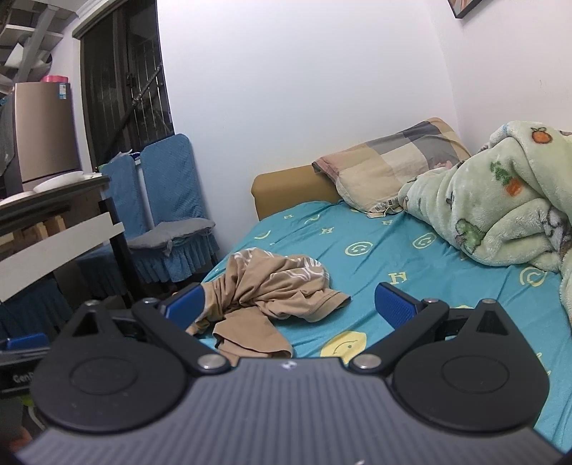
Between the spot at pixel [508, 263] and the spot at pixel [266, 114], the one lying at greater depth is the spot at pixel [266, 114].
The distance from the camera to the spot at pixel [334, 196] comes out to 116.0 cm.
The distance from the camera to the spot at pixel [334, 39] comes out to 111.7 cm.
